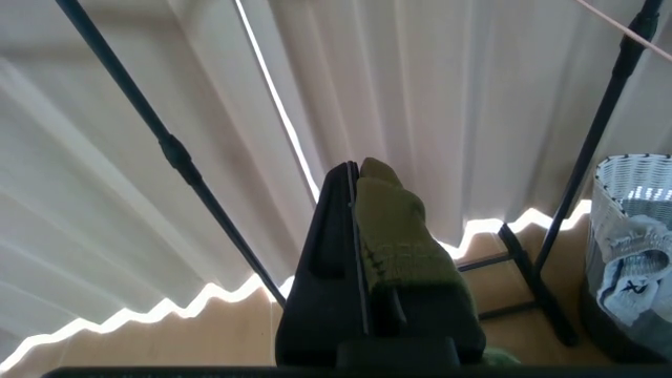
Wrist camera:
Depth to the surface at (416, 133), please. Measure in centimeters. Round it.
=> 85 cm
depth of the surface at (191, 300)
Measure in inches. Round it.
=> 51 in
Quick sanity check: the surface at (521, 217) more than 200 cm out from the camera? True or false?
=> false
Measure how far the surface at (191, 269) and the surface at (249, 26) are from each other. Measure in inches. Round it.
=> 35 in
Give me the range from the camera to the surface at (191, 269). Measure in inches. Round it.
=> 46 in
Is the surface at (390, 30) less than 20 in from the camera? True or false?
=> false
